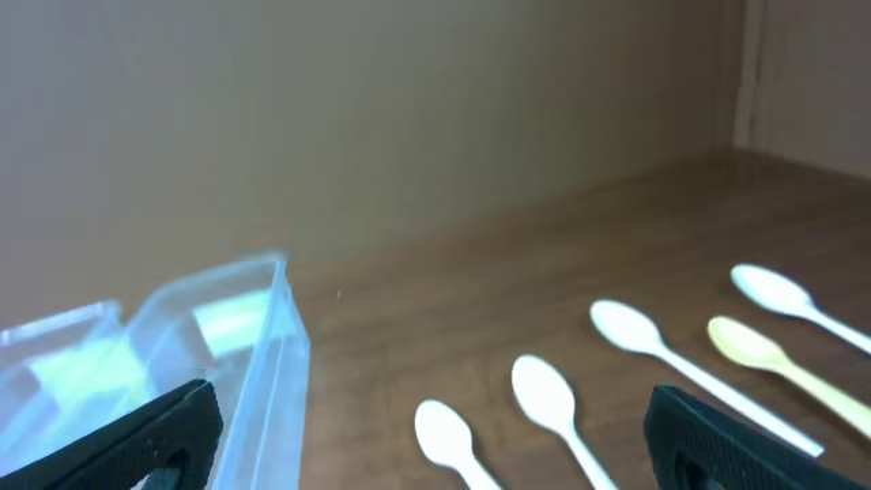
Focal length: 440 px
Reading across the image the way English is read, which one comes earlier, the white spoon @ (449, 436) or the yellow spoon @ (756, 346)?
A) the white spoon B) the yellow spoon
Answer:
A
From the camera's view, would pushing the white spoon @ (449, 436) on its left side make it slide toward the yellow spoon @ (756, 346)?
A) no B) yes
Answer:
B
